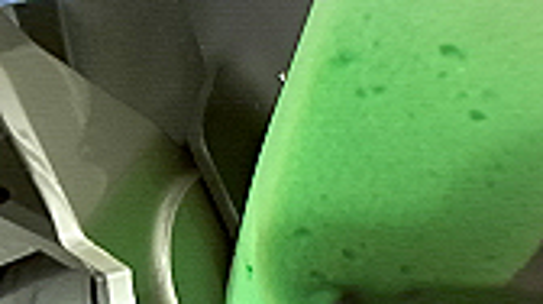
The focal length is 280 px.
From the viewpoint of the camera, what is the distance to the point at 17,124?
11.7 cm

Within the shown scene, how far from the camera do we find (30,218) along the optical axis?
0.108 metres

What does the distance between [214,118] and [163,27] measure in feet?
0.440

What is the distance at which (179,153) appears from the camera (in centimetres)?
16.1

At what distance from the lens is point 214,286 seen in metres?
0.140

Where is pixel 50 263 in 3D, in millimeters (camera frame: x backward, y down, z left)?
(-166, 65, 127)

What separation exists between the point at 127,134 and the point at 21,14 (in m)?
0.279

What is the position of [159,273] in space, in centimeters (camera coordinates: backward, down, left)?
(-12.1, 5.1, 4.5)

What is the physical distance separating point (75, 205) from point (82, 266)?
0.029 metres

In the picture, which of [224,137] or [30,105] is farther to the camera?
[224,137]

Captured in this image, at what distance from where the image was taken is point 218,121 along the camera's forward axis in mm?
163

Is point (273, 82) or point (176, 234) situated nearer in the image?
point (176, 234)

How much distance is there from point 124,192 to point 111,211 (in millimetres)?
11

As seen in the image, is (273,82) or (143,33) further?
(143,33)

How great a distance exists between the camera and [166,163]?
15.0cm

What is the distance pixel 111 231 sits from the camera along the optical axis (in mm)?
115

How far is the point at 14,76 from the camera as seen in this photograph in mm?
124
